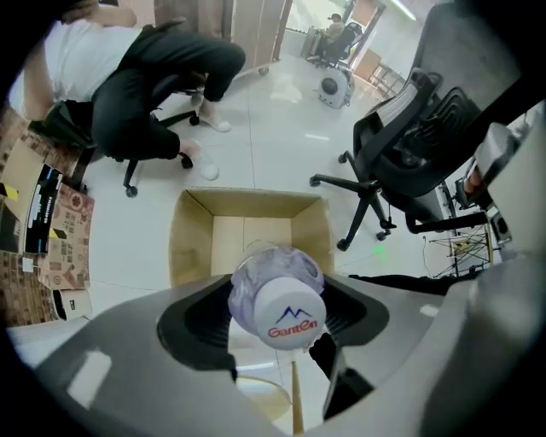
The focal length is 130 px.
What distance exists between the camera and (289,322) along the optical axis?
67 mm

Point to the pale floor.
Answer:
(264, 146)

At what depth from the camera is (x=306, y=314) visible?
67 millimetres

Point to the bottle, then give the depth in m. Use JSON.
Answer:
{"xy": [287, 309], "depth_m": 0.067}
